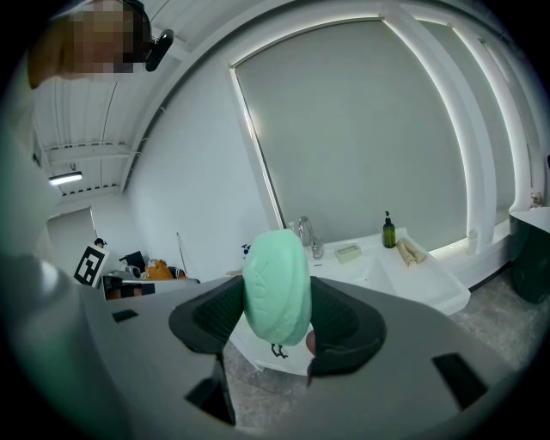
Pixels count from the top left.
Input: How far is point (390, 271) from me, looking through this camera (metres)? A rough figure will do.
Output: Somewhere near 0.40 metres.
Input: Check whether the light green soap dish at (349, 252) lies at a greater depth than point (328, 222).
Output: nope
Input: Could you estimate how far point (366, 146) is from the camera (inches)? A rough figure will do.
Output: Looks like 26 inches.
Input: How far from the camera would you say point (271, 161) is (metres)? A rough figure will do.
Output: 0.94 metres or so.
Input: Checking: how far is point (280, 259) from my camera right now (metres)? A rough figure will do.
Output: About 0.08 metres.
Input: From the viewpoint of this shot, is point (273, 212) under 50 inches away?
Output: yep
